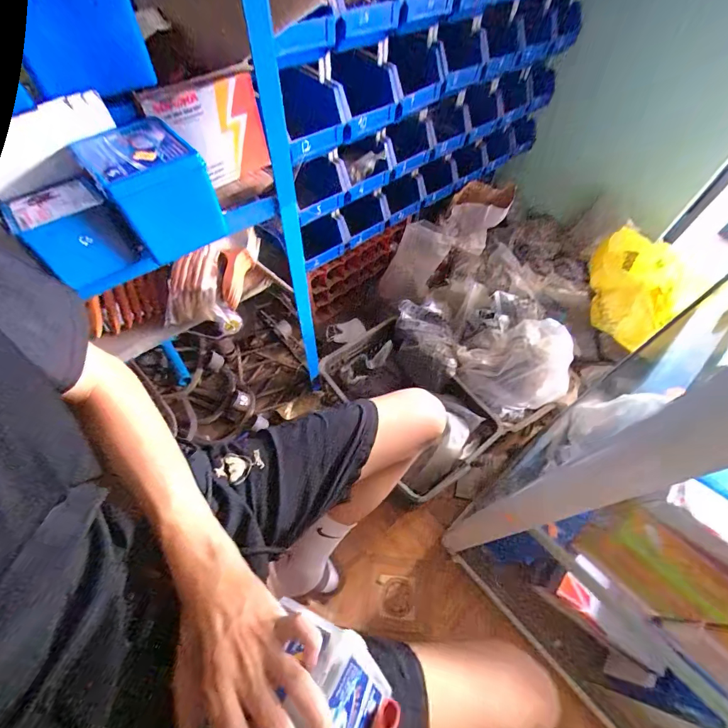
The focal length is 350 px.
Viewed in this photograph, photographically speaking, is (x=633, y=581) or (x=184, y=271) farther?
(x=184, y=271)

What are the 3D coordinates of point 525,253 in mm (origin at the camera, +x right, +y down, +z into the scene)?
(622, -428, 1368)

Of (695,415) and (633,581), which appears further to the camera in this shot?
(633,581)

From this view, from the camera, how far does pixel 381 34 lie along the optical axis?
670mm

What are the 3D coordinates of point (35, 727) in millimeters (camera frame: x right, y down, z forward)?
(-228, 253, 247)

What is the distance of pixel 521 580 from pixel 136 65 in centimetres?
102.6

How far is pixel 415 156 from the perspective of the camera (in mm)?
942

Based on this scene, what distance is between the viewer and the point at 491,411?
2.886ft

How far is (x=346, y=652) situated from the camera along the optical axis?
0.968ft

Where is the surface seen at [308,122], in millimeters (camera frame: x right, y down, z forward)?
(-122, -533, 784)

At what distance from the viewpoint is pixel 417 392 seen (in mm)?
615

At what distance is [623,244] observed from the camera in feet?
3.086

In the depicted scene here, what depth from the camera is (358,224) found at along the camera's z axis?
114.7 centimetres

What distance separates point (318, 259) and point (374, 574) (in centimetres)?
82.7

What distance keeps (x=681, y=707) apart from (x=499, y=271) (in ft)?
3.494

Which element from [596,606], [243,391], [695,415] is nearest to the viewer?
[695,415]

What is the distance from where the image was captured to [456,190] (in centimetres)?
113.4

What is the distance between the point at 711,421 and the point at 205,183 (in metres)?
0.468

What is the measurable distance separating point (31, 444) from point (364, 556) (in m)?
0.814

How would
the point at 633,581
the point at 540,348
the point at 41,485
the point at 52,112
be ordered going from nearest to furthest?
the point at 41,485 < the point at 52,112 < the point at 633,581 < the point at 540,348

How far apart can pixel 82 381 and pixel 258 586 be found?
25.4 centimetres

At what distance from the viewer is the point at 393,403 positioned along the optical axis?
1.977 ft

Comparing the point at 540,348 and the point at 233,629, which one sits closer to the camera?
the point at 233,629
